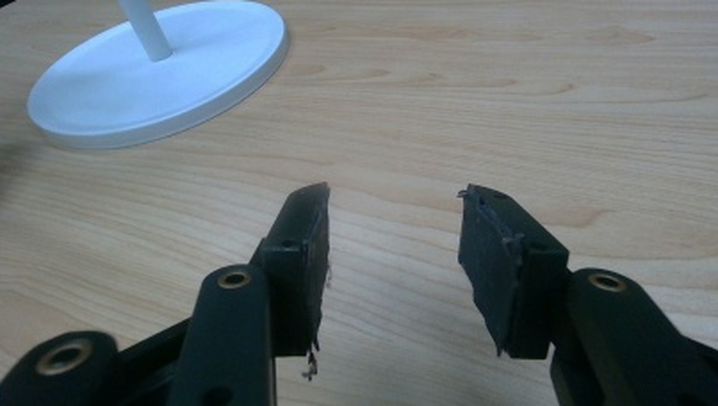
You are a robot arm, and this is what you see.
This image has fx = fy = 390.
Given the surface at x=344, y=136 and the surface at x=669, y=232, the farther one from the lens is the surface at x=344, y=136.
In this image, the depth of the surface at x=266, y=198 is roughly 21 centimeters.
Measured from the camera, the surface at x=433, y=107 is 24 centimeters away.
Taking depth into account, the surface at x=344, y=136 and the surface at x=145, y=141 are 14 centimeters apart.
